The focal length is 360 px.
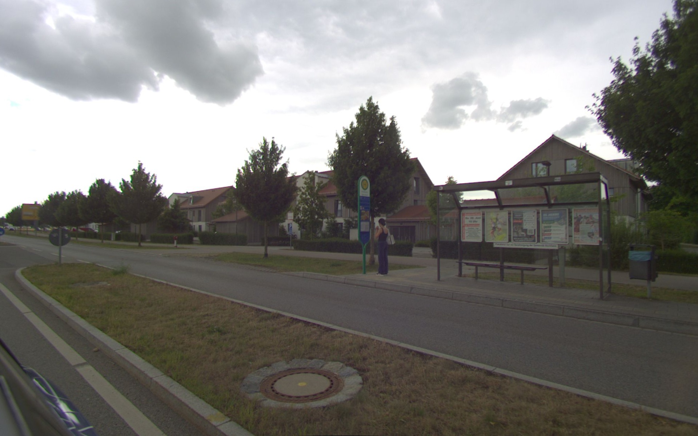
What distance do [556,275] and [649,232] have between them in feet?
15.7

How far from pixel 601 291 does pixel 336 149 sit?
9.72 m

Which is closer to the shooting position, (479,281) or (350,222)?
(479,281)

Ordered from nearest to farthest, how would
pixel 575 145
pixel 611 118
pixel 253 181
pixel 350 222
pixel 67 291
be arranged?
1. pixel 67 291
2. pixel 611 118
3. pixel 253 181
4. pixel 575 145
5. pixel 350 222

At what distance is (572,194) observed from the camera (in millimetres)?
17182

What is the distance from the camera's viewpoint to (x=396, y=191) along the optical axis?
13759 millimetres

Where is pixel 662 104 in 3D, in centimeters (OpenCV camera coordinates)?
(636, -218, 724)

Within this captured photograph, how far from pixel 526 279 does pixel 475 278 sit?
204 cm

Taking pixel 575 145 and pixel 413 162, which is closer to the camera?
pixel 413 162

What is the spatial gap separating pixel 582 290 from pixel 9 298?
12206 mm

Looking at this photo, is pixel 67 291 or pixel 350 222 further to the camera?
pixel 350 222

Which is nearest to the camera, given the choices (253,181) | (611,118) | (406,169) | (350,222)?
(611,118)

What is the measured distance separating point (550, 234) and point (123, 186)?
3323 cm

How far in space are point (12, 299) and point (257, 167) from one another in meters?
13.7

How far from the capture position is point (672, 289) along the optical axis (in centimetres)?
908

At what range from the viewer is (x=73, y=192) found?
48.7 metres

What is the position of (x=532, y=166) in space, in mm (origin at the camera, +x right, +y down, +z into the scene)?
(17954, -4686, 34582)

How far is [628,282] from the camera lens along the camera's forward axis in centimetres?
1017

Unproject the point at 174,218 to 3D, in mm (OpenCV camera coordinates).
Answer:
(-23725, 281, 50909)

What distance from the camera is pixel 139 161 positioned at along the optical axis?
3304cm

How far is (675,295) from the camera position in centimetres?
833

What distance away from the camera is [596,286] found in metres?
9.87

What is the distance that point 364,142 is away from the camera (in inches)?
545
